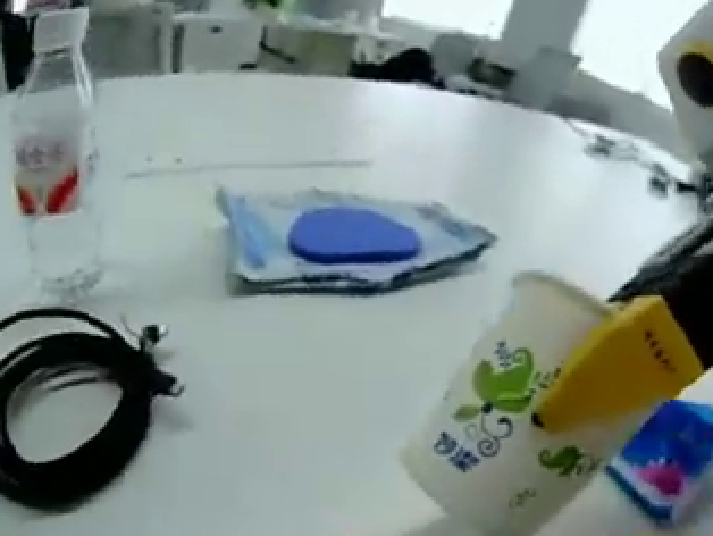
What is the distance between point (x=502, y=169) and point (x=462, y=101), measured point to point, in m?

0.569 m

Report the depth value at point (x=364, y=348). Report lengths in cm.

28.7 cm

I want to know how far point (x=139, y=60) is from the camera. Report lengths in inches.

71.7 in

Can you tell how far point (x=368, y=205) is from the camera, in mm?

435 mm

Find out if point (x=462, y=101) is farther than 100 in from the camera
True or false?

False

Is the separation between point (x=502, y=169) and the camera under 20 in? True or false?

False

